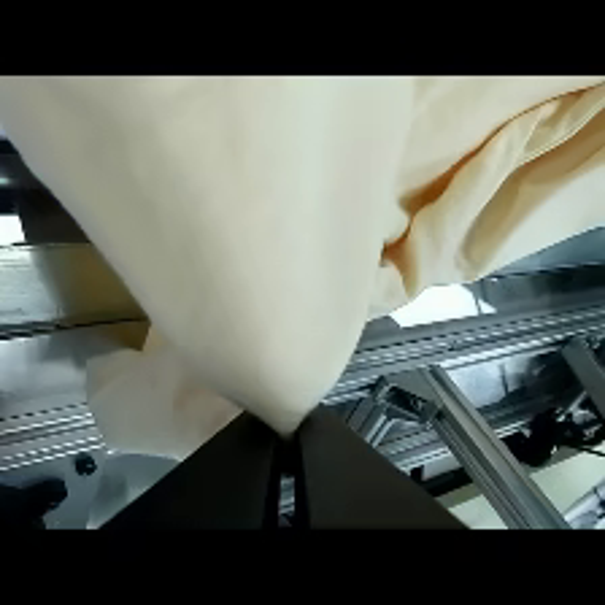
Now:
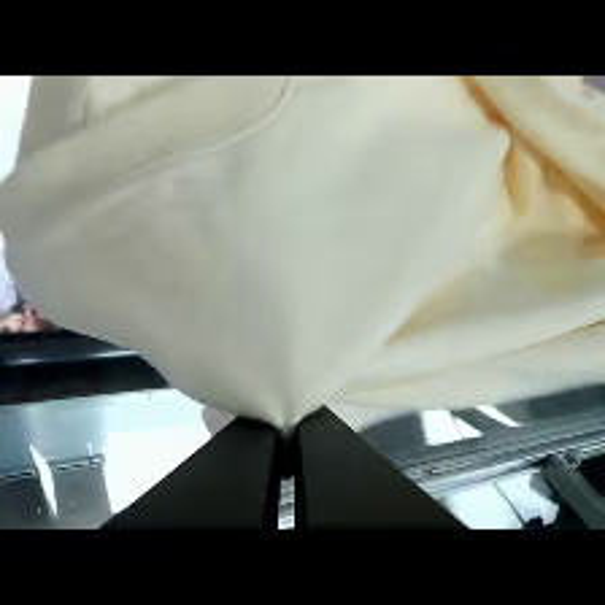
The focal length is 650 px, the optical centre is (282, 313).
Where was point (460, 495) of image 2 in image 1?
[470, 369]
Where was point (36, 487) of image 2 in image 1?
out of view
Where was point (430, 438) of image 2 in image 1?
[459, 312]
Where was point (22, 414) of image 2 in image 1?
out of view
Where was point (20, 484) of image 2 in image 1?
out of view
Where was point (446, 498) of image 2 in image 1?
[456, 373]
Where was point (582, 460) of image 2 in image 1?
[598, 341]
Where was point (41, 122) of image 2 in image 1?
out of view
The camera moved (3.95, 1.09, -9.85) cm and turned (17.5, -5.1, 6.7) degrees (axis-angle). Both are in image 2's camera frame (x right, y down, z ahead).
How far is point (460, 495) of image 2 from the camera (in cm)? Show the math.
Match in image 1: (470, 369)
Lens distortion: small
With the camera's turn undone = (470, 369) rotated by (-17.5, 5.1, -6.7) degrees = (570, 557)
Parallax in x = 570 − 460 = 110 px
Pixels from centre = 570 − 282 = 288 px
Depth = (focal length × move right − pixels from centre × move ahead) / parallax = (650 × 3.95 − 288 × (-9.85)) / 110 = (2567.5 − (-2836.8)) / 110 = 5404.3 / 110 = 49.1 cm
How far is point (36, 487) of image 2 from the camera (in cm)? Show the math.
Match in image 1: out of view, so can't triangulate
Estimated depth ≈ 32.2 cm
